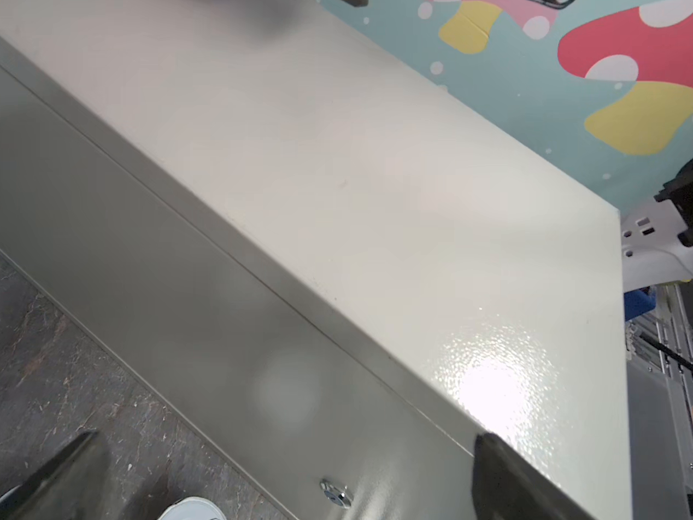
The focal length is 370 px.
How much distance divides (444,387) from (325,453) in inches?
5.09

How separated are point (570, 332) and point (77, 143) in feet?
0.839

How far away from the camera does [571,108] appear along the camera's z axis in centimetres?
61.3

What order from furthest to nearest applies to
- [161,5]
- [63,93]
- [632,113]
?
[632,113] > [161,5] > [63,93]

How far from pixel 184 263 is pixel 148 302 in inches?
3.25

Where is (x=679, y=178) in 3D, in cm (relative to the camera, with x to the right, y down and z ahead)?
(28.7, -6.8, 37.3)

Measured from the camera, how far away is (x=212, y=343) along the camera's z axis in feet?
0.741

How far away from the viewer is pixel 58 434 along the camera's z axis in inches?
13.45

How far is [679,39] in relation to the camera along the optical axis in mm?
528

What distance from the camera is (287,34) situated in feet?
0.780

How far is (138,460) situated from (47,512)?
1.221ft

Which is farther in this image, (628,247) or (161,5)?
(628,247)

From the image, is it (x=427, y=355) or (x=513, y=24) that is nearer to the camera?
(x=427, y=355)

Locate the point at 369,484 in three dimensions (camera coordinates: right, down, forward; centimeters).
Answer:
(1.2, 12.9, 23.6)

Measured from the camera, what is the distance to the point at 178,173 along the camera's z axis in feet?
0.469

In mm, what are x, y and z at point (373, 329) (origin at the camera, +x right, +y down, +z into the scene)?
(9, 25, 147)

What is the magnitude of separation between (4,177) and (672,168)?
83.4cm

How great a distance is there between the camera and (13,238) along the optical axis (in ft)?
1.056

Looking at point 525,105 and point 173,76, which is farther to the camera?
point 525,105

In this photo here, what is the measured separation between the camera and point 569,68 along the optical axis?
1.905 feet

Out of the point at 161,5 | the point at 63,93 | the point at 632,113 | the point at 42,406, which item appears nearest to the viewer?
the point at 63,93

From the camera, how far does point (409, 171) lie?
21.2 centimetres

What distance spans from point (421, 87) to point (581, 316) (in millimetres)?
170
